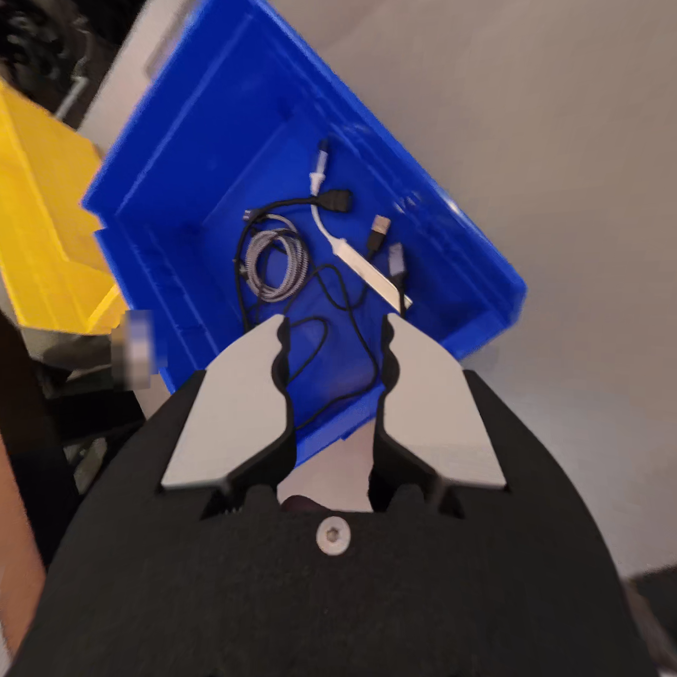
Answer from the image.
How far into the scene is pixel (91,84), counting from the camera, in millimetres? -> around 1669 mm
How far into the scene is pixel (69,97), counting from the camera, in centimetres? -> around 168.3 cm
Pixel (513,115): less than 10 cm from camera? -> nope
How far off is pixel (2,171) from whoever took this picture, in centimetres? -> around 37.2 cm
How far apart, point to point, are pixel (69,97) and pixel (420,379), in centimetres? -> around 269.1 cm
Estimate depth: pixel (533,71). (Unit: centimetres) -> around 20.4 cm
